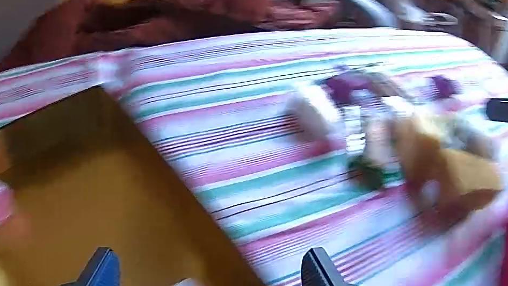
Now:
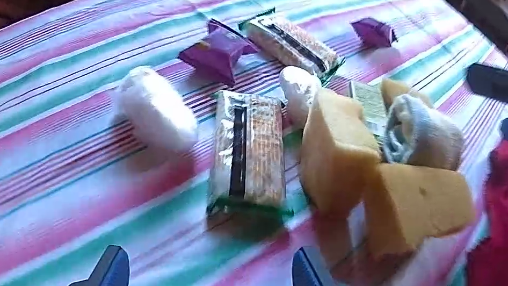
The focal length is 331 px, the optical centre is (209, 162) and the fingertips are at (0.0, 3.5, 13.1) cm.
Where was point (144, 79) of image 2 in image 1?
[306, 90]
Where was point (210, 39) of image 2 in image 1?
[340, 76]
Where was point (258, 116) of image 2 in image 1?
[375, 121]
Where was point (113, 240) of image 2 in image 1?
[288, 174]
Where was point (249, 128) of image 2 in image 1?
[370, 126]
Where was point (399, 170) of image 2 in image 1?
[456, 154]
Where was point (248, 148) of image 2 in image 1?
[370, 137]
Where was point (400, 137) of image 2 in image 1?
[457, 138]
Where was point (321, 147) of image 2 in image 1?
[409, 134]
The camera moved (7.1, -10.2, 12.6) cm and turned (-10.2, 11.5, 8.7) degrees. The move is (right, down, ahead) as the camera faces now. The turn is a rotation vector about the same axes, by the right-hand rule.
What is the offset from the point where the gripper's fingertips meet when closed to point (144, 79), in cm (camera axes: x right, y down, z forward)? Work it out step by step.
Match in image 1: (306, 90)
Lens distortion: too large to triangulate
Depth by eye ~ 23.4 cm
Right of the camera ~ -4.8 cm
Down from the camera ~ -6.1 cm
From the fingertips = (right, down, depth) - fingertips = (-4.8, -6.1, 23.4) - (0.0, 3.5, 13.1) = (-4.8, -9.6, 10.3) cm
Would the fingertips close on that exact spot? no
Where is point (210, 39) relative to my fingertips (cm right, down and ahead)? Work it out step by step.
Match in image 1: (340, 76)
Lens distortion: too large to triangulate
Depth by eye ~ 27.8 cm
Right of the camera ~ 0.1 cm
Down from the camera ~ -10.9 cm
From the fingertips = (right, down, depth) - fingertips = (0.1, -10.9, 27.8) - (0.0, 3.5, 13.1) = (0.1, -14.4, 14.7) cm
Would the fingertips close on that exact spot? no
